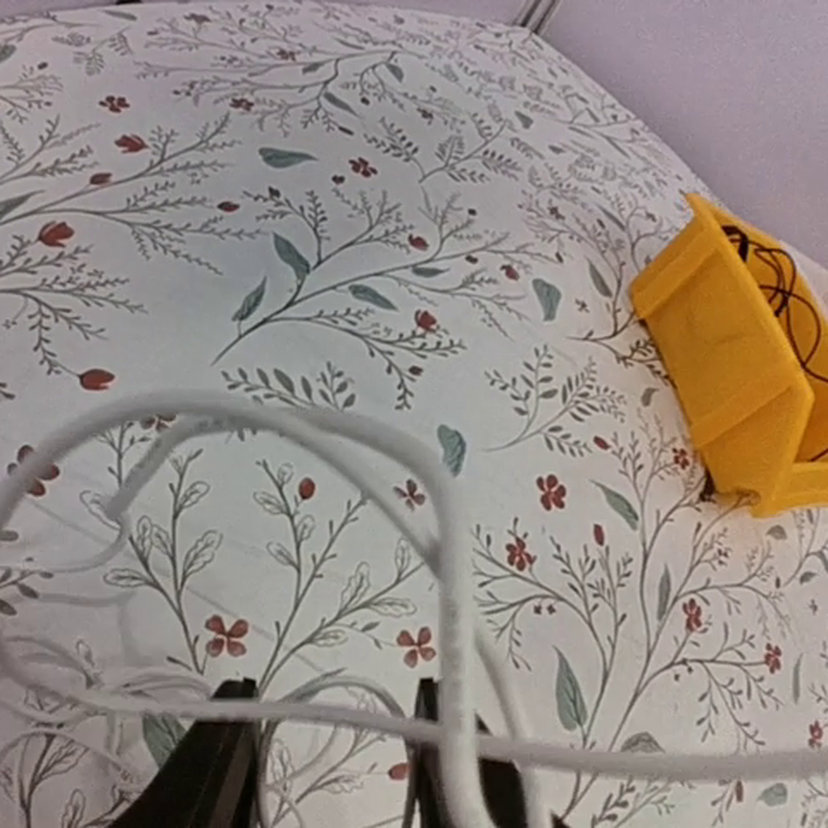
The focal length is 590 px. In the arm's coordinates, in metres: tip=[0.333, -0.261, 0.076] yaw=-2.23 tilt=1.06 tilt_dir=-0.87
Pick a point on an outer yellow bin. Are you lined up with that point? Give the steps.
Outer yellow bin: at (761, 418)
Going straight down, the gripper lands at: (250, 717)
Offset right in the picture: about 0.232 m
Offset up in the picture: about 0.118 m
Picture right, in the arm's axes = (cos(yaw), sin(yaw)) = (cos(-2.23), sin(-2.23)) = (-0.612, -0.790)
Picture up, in the arm's axes = (-sin(yaw), cos(yaw)) = (0.790, -0.612)
Move = offset right * picture right + offset up * picture up = 0.232 * (-0.612, -0.790) + 0.118 * (0.790, -0.612) = (-0.049, -0.255) m
Target = tip + move = (0.333, -0.261) + (-0.049, -0.255) = (0.284, -0.516) m
Distance to move = sqrt((-0.049)^2 + (-0.255)^2) = 0.260 m
Lined up (within 0.02 m)? 0.260 >= 0.02, so no
